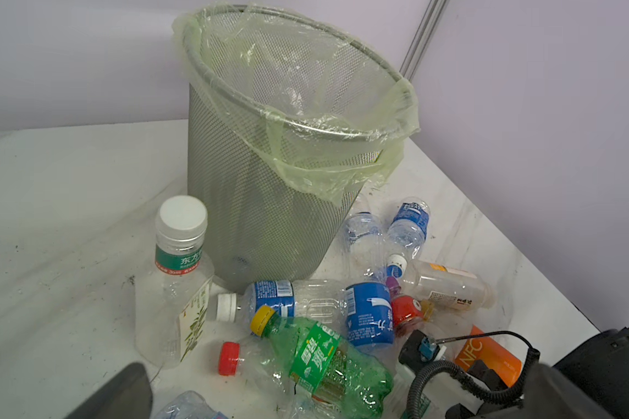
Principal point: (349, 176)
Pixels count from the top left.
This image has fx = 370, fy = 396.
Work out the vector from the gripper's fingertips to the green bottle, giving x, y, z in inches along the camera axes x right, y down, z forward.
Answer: [0.3, 5.7, 11.1]
